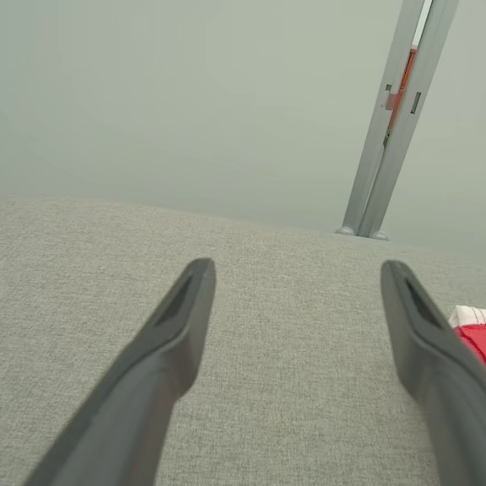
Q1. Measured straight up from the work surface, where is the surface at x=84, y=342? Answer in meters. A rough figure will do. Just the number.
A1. 0.00

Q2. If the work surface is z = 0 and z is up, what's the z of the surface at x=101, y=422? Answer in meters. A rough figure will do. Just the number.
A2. 0.15

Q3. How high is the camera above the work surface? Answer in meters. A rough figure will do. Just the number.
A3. 0.20

